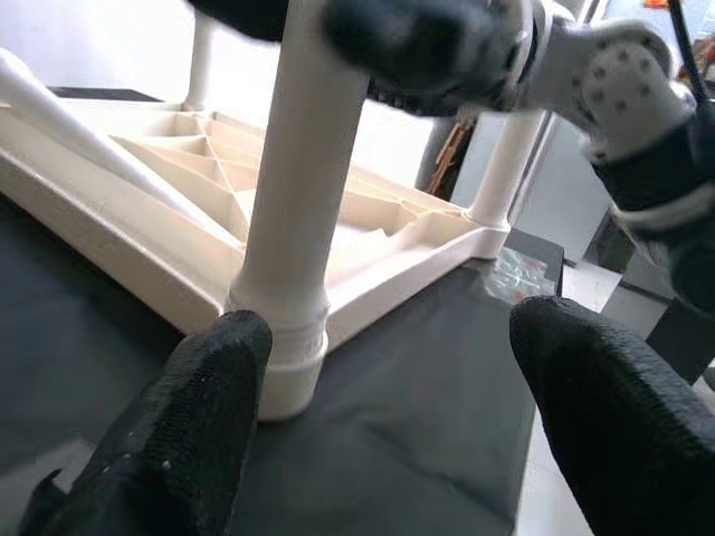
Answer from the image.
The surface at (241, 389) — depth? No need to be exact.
It's 3 in away.
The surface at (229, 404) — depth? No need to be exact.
It's 3 in away.
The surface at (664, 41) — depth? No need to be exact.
It's 9 in away.
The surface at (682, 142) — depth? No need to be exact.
It's 9 in away.
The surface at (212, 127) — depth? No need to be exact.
It's 20 in away.
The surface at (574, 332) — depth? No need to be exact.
It's 3 in away.
